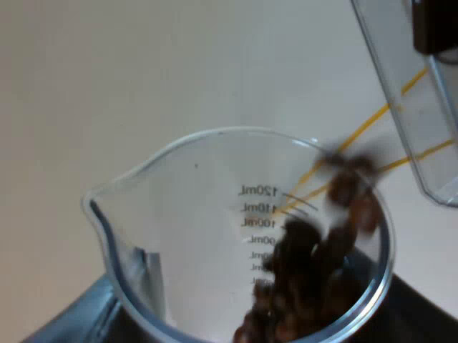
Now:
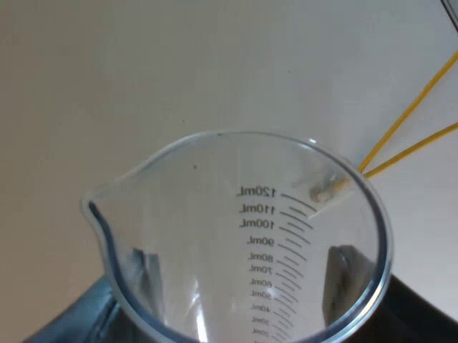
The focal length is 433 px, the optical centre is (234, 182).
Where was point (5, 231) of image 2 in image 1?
out of view
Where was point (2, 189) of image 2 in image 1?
out of view
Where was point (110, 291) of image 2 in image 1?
on the gripper
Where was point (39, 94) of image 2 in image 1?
out of view
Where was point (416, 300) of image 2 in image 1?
on the gripper
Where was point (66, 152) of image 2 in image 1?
out of view
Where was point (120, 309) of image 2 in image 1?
on the gripper
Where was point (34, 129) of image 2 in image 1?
out of view
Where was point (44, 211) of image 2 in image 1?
out of view
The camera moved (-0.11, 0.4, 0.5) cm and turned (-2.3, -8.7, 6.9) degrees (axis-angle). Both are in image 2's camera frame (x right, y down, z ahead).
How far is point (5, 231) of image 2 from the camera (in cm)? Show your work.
In image 1: out of view, so can't triangulate
Estimated depth: about 79.5 cm
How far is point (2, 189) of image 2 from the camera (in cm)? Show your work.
In image 1: out of view, so can't triangulate
Estimated depth: about 79.3 cm
